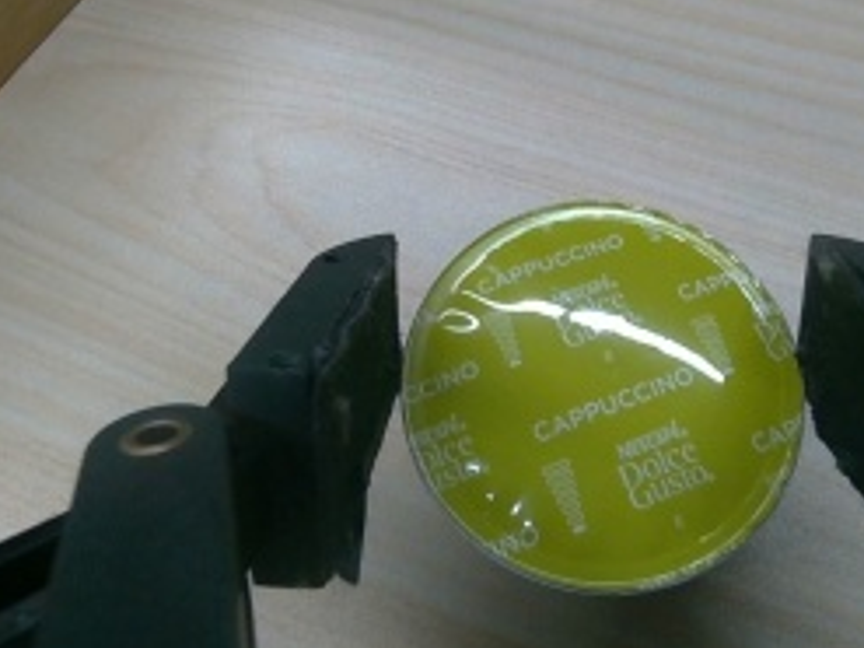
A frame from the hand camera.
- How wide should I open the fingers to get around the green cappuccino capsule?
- 4.5 centimeters.
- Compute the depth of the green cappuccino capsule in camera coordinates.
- 8.5 centimeters.
